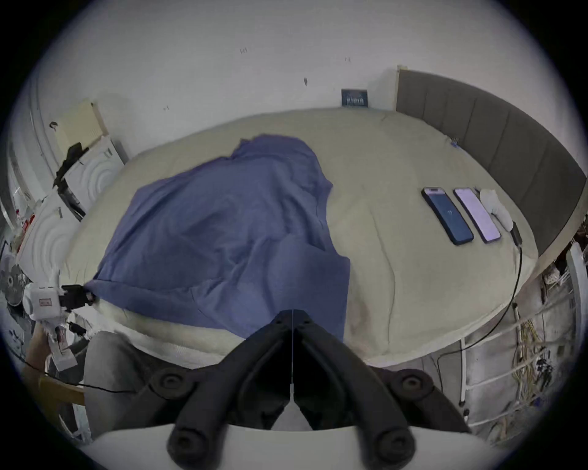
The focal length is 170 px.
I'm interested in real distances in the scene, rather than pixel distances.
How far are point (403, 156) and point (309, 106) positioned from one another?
0.815 meters

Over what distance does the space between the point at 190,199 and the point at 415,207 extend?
1.629 feet

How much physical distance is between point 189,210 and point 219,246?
5.93 inches

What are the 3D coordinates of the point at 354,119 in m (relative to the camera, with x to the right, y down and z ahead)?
(0.265, -0.511, 0.631)

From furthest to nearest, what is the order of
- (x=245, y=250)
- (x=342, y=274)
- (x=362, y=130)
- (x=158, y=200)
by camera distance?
1. (x=362, y=130)
2. (x=158, y=200)
3. (x=245, y=250)
4. (x=342, y=274)

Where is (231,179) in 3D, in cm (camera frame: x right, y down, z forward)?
(-15.0, -13.4, 38.7)

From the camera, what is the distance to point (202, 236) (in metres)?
0.292

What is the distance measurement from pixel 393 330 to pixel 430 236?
18.2 cm

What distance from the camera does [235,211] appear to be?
1.052ft

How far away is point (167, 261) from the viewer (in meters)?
0.264

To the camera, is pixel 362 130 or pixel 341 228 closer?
pixel 341 228

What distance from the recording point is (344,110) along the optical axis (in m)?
0.775

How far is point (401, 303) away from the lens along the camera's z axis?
19.4 centimetres

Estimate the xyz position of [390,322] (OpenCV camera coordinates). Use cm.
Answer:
(12.3, 11.1, 18.2)

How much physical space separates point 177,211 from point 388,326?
46.2 centimetres

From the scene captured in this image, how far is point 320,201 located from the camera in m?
0.316

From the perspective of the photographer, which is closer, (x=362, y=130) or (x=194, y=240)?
(x=194, y=240)

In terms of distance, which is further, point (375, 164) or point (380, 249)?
point (375, 164)

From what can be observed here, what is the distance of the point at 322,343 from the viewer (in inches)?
2.71

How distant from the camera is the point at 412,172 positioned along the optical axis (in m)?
0.354

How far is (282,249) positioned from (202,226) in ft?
0.569

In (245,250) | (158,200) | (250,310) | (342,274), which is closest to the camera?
(250,310)

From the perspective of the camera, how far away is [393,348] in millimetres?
164
